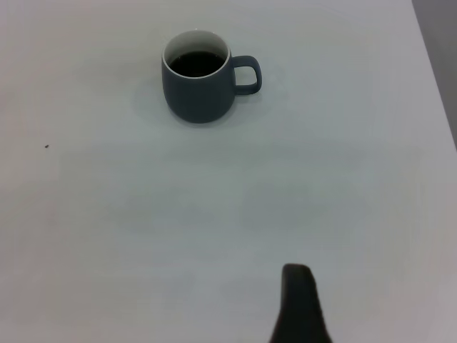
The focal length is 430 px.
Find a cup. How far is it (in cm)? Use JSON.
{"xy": [198, 89], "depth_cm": 52.3}
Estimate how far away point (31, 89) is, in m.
0.611
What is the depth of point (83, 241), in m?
0.500
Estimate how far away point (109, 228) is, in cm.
50.9
